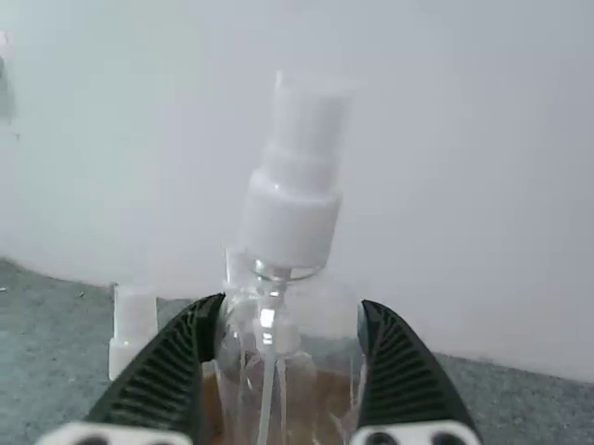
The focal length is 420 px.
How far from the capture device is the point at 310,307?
113 mm

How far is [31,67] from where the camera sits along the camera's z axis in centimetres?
50.0

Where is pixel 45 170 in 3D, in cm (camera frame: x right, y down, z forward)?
(-33.1, -6.8, 53.4)

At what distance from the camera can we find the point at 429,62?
1.125 feet

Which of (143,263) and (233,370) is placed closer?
(233,370)

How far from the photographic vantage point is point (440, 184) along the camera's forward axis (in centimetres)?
36.5

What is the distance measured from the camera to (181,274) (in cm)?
49.6

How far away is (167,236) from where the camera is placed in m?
0.49

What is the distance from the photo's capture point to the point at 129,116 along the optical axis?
46.6 cm

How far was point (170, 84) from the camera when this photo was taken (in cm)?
43.7

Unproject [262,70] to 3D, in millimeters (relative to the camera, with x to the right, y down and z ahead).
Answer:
(-42, -145, 397)

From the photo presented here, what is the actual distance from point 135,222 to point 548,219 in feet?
1.41

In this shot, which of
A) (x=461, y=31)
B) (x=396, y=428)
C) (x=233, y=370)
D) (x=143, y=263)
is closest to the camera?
(x=396, y=428)

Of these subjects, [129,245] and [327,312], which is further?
[129,245]

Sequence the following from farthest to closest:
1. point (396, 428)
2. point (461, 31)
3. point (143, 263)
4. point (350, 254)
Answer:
point (143, 263) → point (350, 254) → point (461, 31) → point (396, 428)

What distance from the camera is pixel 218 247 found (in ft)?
1.53

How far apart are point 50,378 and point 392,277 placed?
32.7 centimetres

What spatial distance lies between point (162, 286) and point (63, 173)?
7.48 inches

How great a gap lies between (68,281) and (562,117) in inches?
23.55

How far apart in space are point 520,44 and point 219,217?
1.047ft

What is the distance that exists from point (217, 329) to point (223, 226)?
0.35m

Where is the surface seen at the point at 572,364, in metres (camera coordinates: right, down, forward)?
(0.231, 0.123, 0.364)
